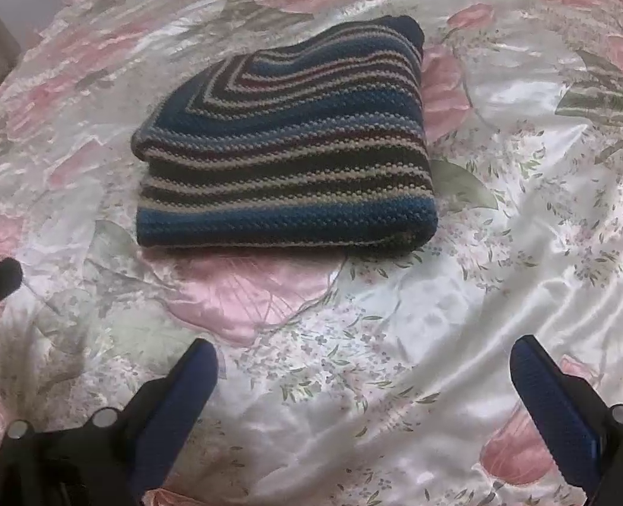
Q: Say the depth of the spot at 293,378.
A: 256 millimeters.
Q: Range to the spot at 457,303?
A: 244 millimeters.
Q: The spot at 589,332 vs the spot at 536,71: is the first one farther from the camera? Reply YES or NO.
A: NO.
Q: How far off is the spot at 494,332 from whoever took this picture?
A: 229 millimeters.
Q: Give the depth of the spot at 382,76 relative to the camera.
A: 271 millimeters.
Q: How far away does the spot at 546,331 sit from the point where this was shot?
A: 218 millimeters.
